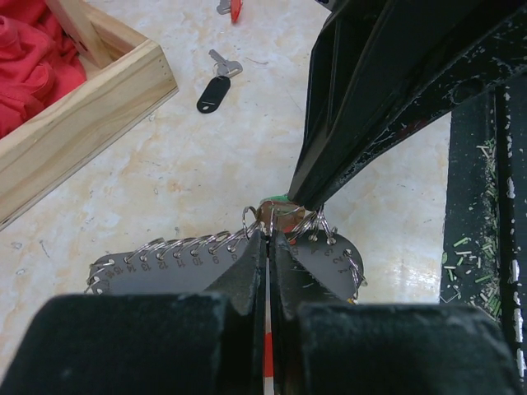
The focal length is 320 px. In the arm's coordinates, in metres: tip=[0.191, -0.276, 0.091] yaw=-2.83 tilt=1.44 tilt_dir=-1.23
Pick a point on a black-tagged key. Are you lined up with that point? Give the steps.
Black-tagged key: at (216, 90)
Spot straight below the gripper: (288, 288)
Gap right in the image: about -0.064 m
Gap up in the image: about 0.193 m
Image right, in the arm's axes = (cos(yaw), sin(yaw)) = (cos(-2.83), sin(-2.83)) = (-0.952, -0.307)
Image up, in the arm's axes = (-sin(yaw), cos(yaw)) = (0.307, -0.952)
Move = gap right * image right + gap up * image up = -0.064 * (-0.952, -0.307) + 0.193 * (0.307, -0.952) = (0.120, -0.164) m
Target = tip + move = (0.191, -0.276) + (0.120, -0.164) = (0.311, -0.440) m
Distance to move = sqrt(0.120^2 + (-0.164)^2) = 0.203 m
Lined up (within 0.02 m)? 0.203 >= 0.02, so no
